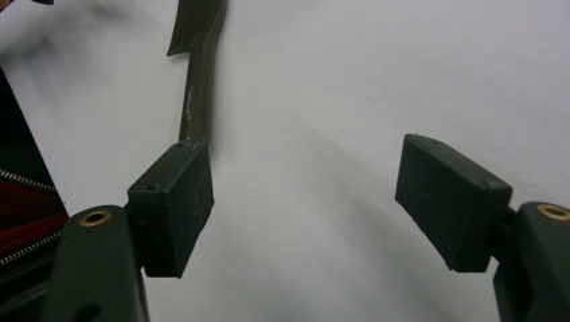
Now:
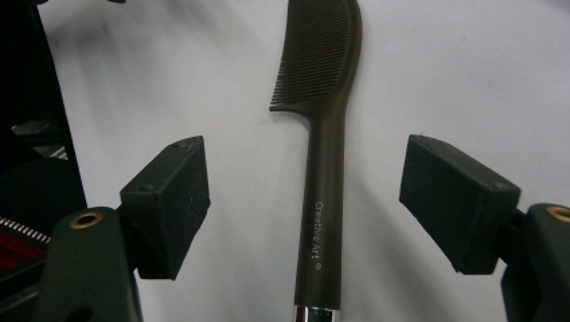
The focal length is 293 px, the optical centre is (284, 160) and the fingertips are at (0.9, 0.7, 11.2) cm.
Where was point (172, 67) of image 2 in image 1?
[100, 52]
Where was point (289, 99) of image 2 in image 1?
[179, 44]
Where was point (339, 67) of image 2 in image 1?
[210, 15]
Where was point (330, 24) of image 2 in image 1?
out of view
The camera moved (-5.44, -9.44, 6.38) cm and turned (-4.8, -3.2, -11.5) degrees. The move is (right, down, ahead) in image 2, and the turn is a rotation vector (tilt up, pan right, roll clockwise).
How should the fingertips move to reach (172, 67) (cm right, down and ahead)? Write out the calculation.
Match in image 1: (100, 52)
Lens distortion: small
With the camera's turn undone = (100, 52) rotated by (4.8, 3.2, 11.5) degrees = (143, -7)
Shift in y = -7 - 67 = -74 px
Pixels from centre = -7 - 160 = -167 px
Depth = (focal length · move down - pixels from centre · move ahead) / shift = (293 · (-9.44) - (-167) · 6.38) / (-74) = (-2765.92 - (-1065.46)) / (-74) = -1700.46 / (-74) = 23.0 cm
Right of the camera = (x - centre x) · depth / focal length = (172 - 284) · 23.0 / 293 = -8.8 cm
Down from the camera = (y - centre y) · depth / focal length = (67 - 160) · 23.0 / 293 = -7.3 cm
From the fingertips = (right, down, depth) - fingertips = (-8.8, -7.3, 23.0) - (0.9, 0.7, 11.2) = (-9.7, -8.0, 11.8) cm
Between the fingers? no
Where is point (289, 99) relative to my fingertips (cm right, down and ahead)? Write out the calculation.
Match in image 1: (179, 44)
Lens distortion: small
With the camera's turn undone = (179, 44) rotated by (4.8, 3.2, 11.5) degrees = (221, -1)
Shift in y = -1 - 99 = -100 px
Pixels from centre = -1 - 160 = -161 px
Depth = (focal length · move down - pixels from centre · move ahead) / shift = (293 · (-9.44) - (-161) · 6.38) / (-100) = (-2765.92 - (-1027.18)) / (-100) = -1738.74 / (-100) = 17.4 cm
Right of the camera = (x - centre x) · depth / focal length = (289 - 284) · 17.4 / 293 = 0.3 cm
Down from the camera = (y - centre y) · depth / focal length = (99 - 160) · 17.4 / 293 = -3.6 cm
From the fingertips = (right, down, depth) - fingertips = (0.3, -3.6, 17.4) - (0.9, 0.7, 11.2) = (-0.6, -4.3, 6.2) cm
Between the fingers? no
